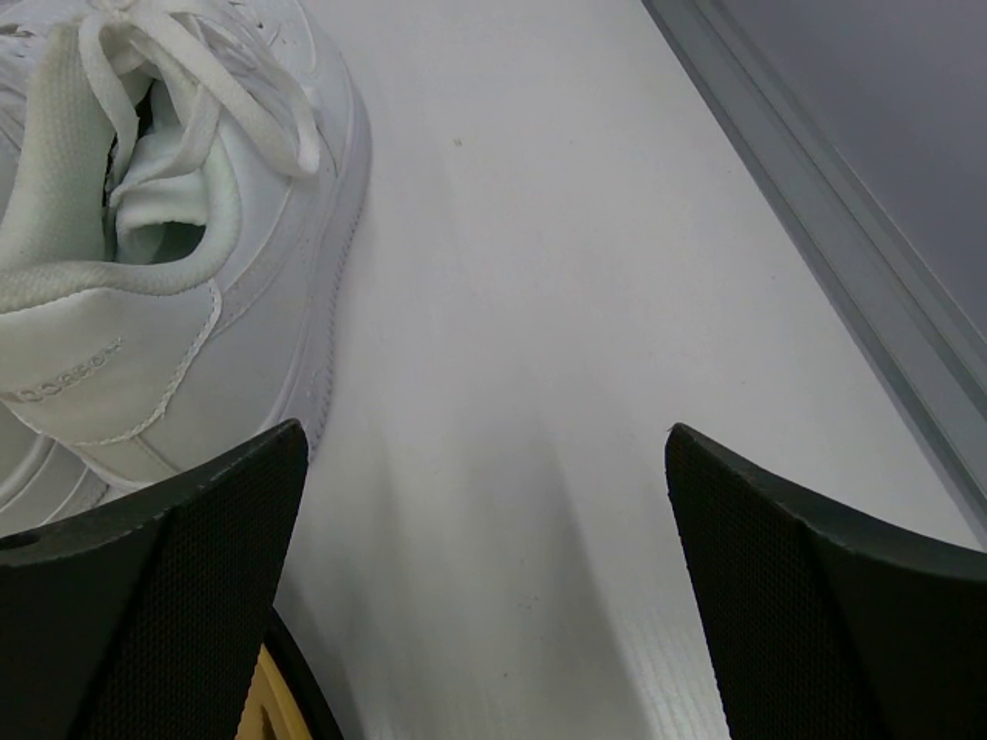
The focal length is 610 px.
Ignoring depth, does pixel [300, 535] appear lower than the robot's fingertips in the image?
Yes.
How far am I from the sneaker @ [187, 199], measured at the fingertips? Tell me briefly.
Roughly 12.4 centimeters.
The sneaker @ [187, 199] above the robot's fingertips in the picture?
Yes.
